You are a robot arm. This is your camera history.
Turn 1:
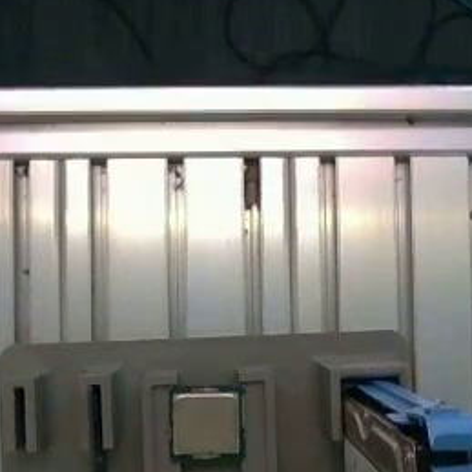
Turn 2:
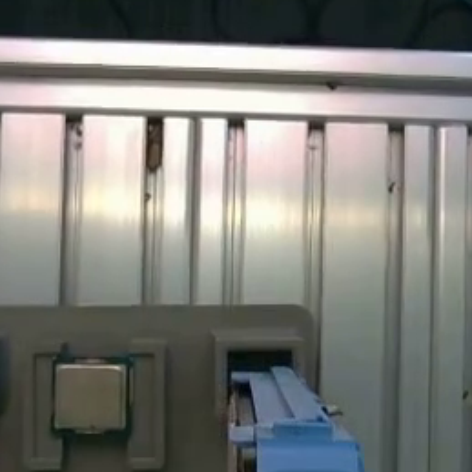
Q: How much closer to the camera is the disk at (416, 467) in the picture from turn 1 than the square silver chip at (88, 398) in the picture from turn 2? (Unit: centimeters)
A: 11.0 centimetres
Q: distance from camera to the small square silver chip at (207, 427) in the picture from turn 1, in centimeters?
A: about 35.2 centimetres
